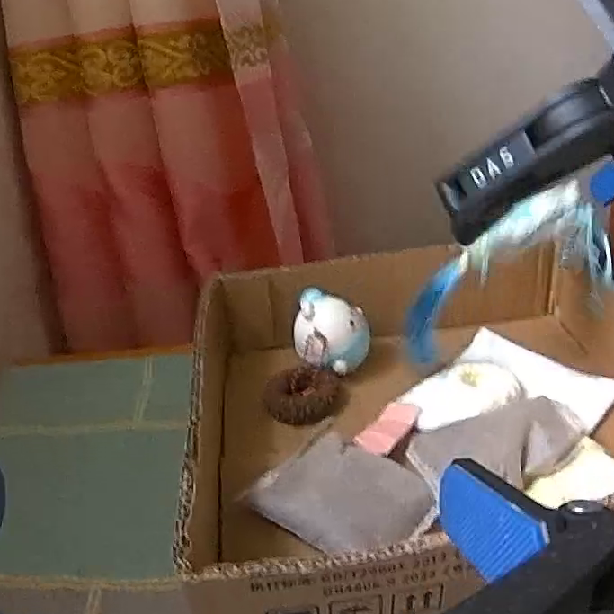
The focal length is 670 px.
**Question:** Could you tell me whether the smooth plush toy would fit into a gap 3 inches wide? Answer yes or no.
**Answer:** Yes

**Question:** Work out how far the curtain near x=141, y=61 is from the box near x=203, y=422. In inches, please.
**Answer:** Roughly 17.9 inches.

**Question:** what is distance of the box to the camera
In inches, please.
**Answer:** Depth: 12.6 inches.

